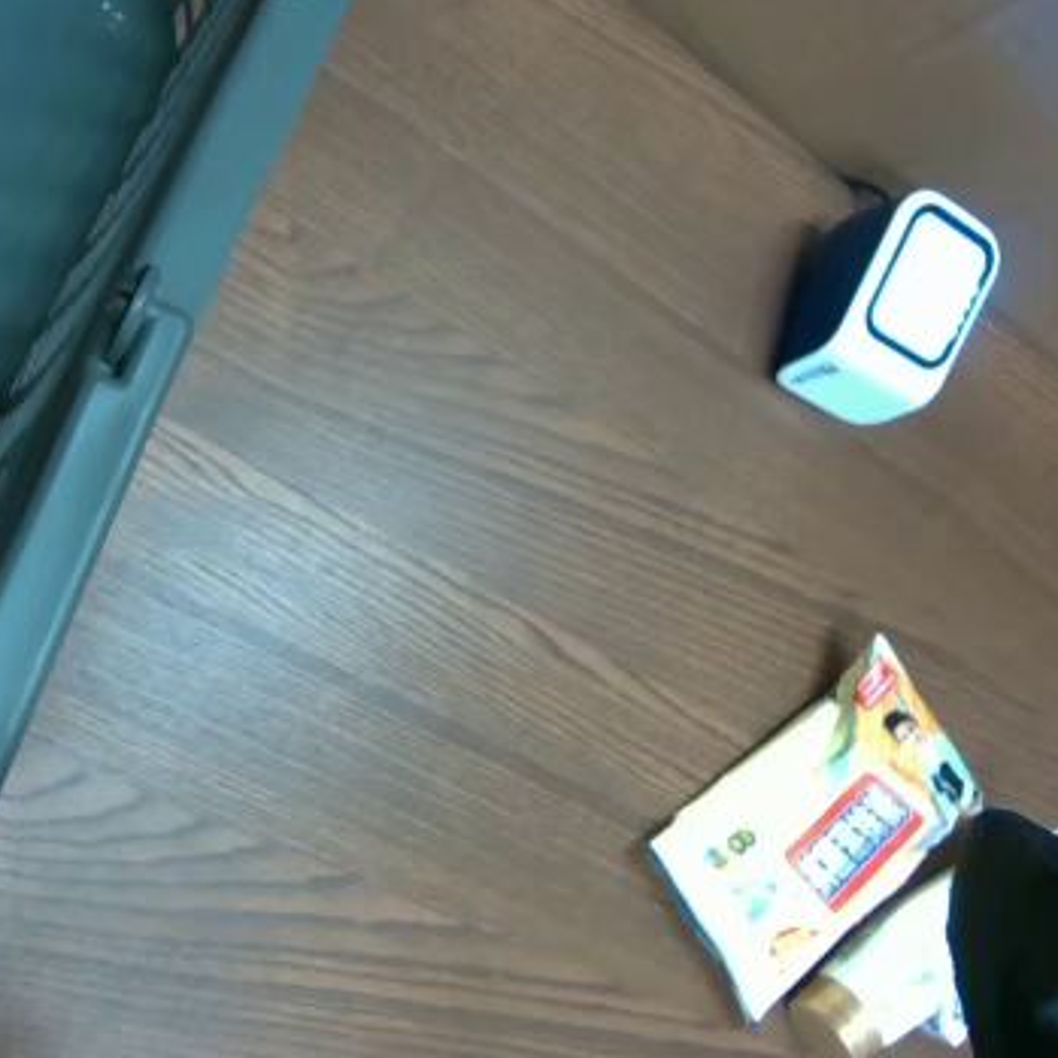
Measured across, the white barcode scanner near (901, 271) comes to 4.1 inches.
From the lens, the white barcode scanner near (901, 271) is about 22.6 inches away.
